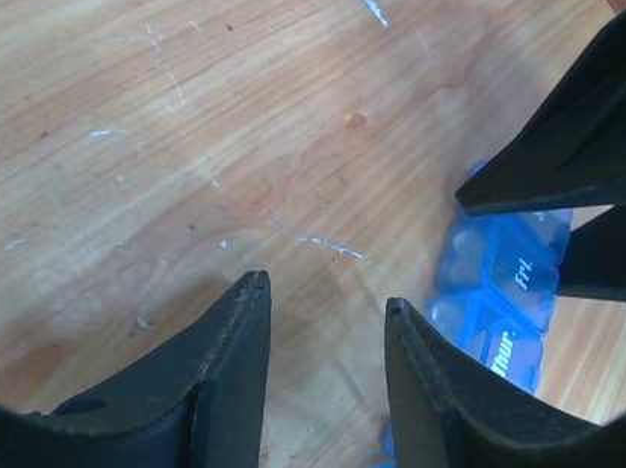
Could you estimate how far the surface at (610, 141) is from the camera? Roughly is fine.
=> 0.16 meters
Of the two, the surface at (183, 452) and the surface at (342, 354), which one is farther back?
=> the surface at (342, 354)
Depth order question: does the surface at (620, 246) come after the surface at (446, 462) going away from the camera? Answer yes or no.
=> yes
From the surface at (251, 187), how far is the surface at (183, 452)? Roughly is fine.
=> 0.11 meters
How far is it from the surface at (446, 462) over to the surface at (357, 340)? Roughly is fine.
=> 0.12 meters
